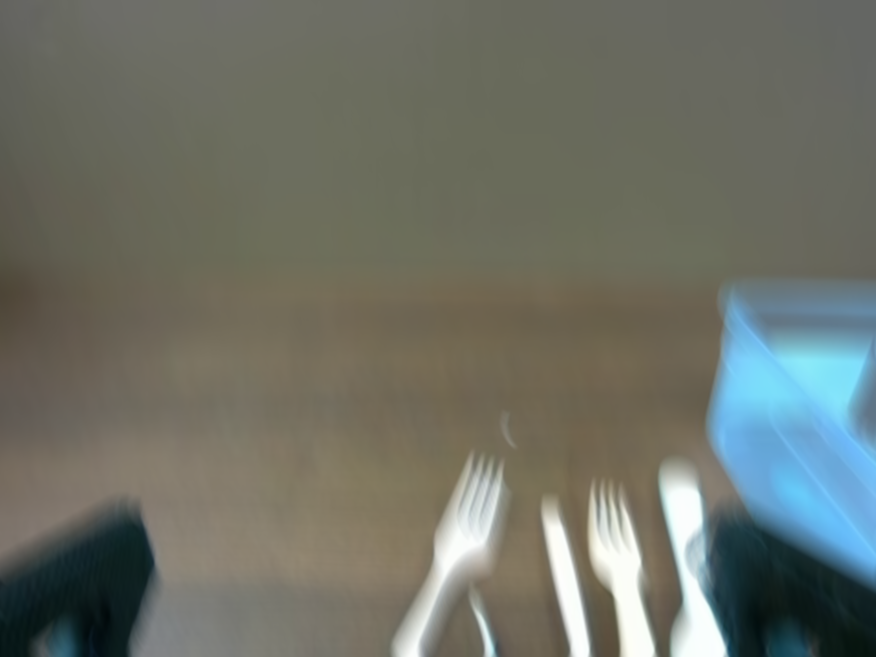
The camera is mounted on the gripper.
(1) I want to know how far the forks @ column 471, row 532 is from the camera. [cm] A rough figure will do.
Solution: about 32 cm
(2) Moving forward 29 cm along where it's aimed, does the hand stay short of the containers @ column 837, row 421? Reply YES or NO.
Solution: NO
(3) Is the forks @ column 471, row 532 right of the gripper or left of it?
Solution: right
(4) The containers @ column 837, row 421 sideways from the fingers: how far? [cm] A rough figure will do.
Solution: right by 18 cm
